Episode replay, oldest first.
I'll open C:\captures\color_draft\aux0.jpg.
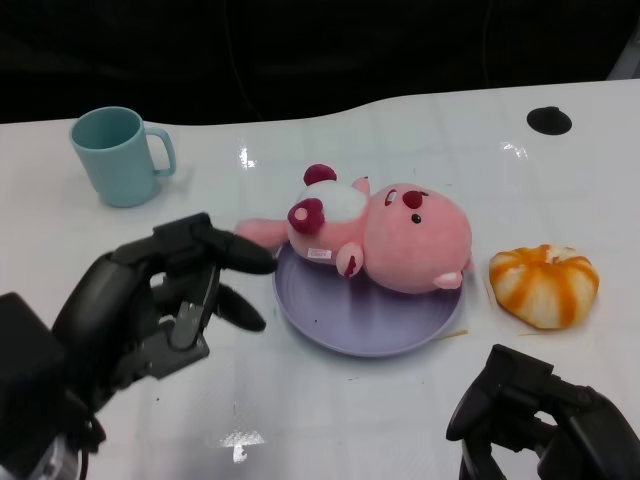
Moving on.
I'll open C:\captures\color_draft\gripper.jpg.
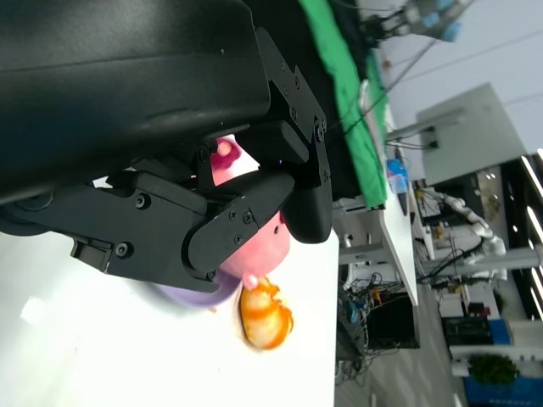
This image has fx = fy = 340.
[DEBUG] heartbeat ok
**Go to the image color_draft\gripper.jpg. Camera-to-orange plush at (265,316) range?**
44.9 cm.

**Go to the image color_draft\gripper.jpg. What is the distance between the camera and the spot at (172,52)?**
6.4 cm.

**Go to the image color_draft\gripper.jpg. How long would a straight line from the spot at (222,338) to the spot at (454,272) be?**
262.4 cm.

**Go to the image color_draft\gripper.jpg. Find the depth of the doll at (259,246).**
36.6 cm.

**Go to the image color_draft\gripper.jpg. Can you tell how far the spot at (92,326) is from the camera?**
28.2 cm.

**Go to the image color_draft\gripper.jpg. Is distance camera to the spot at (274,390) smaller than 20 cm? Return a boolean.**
False

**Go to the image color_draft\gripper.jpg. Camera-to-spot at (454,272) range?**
258.1 cm.

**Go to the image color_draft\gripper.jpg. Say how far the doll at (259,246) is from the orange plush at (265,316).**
13.4 cm.

